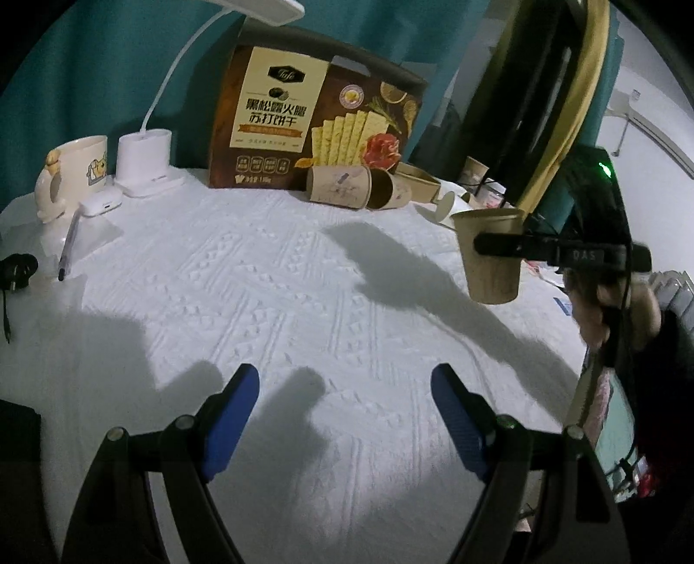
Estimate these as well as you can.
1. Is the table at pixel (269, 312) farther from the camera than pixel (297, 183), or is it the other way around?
For the table at pixel (269, 312) versus pixel (297, 183), the deeper object is pixel (297, 183).
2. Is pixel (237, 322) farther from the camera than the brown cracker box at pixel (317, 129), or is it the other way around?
For pixel (237, 322) versus the brown cracker box at pixel (317, 129), the deeper object is the brown cracker box at pixel (317, 129).
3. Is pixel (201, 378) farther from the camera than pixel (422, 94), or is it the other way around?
For pixel (201, 378) versus pixel (422, 94), the deeper object is pixel (422, 94).
